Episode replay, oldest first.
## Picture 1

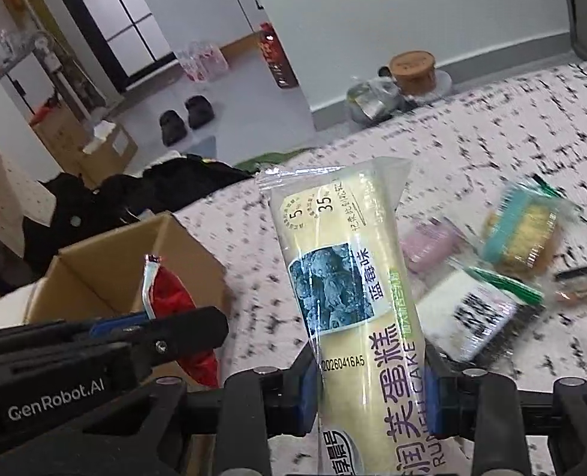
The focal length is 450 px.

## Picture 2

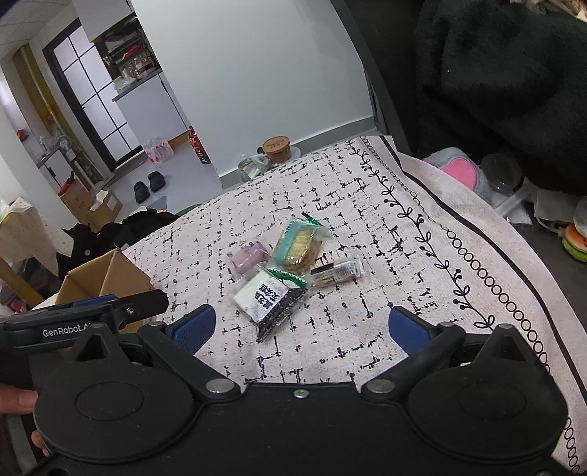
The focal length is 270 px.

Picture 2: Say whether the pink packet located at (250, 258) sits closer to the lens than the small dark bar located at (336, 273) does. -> No.
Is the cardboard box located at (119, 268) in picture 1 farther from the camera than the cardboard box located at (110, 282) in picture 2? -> Yes.
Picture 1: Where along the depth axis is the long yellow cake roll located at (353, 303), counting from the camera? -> 5 inches.
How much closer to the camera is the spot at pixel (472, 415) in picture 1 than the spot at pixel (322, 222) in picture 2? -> 10 inches.
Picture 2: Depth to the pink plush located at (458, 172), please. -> 11 inches.
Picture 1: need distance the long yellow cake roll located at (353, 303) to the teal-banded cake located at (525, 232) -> 7 inches.
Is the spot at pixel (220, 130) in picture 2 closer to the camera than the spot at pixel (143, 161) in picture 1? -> Yes.
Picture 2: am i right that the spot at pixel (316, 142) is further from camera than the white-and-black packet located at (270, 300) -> Yes.
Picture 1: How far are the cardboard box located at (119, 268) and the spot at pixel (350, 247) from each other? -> 12 inches.
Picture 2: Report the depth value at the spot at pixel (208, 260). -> 15 inches.
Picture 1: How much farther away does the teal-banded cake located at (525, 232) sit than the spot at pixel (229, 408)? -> 7 inches.
